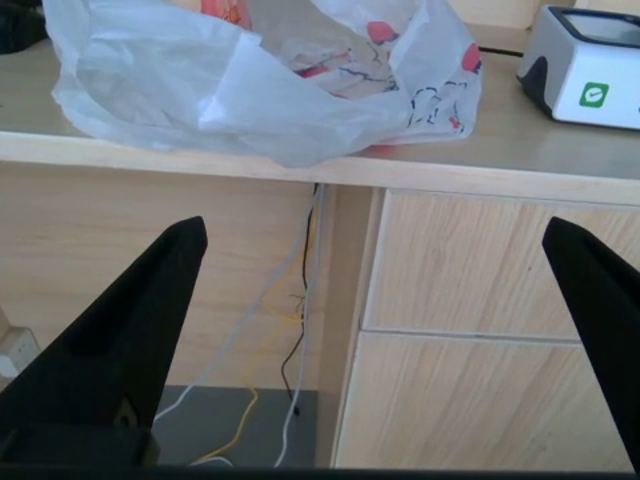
Operator: What depth does the camera see the spot at (486, 155) at in cm? Round it. Reply in plain English.
Robot: In camera coordinates, the spot at (486, 155) has a depth of 28 cm.
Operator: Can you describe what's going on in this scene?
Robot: A crumpled white plastic bag with red markings sits on a light wooden counter, near a white and dark device with a green square on it. Below the counter are pale wood-grain panels and several loose cables hanging down to a grey floor. Two black gripper fingers reach in from the sides.
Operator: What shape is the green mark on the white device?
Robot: It is a square with a round white symbol inside.
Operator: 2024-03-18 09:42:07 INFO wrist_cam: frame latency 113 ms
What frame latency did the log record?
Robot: 113 ms
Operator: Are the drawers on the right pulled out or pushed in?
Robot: The wood-grain fronts on the right are shut.
Operator: Tell which is farther away: the spot at (452, 302) or the bag at (254, 74). Reply in plain English.
Robot: Between the spot at (452, 302) and the bag at (254, 74), the object deeper in the scene is the spot at (452, 302).
Operator: Is the spot at (402, 335) or is the spot at (428, 19) the farther one from the camera? Reply in plain English.
Robot: Of the pair the spot at (402, 335) and the spot at (428, 19), the one farther out is the spot at (402, 335).
